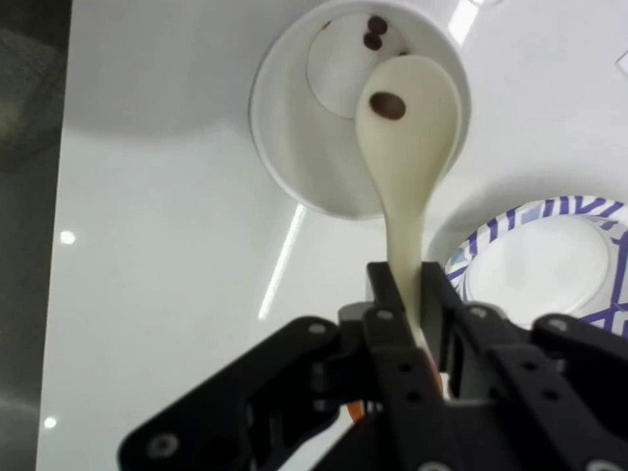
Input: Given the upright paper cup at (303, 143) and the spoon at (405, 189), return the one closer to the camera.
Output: spoon
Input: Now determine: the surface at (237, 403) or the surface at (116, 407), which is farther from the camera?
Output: surface at (116, 407)
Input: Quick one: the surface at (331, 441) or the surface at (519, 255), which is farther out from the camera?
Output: surface at (519, 255)
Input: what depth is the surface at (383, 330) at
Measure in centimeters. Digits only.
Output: 12.0
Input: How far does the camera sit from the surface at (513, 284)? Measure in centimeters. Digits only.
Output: 35.8
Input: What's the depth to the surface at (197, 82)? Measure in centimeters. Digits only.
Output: 29.9
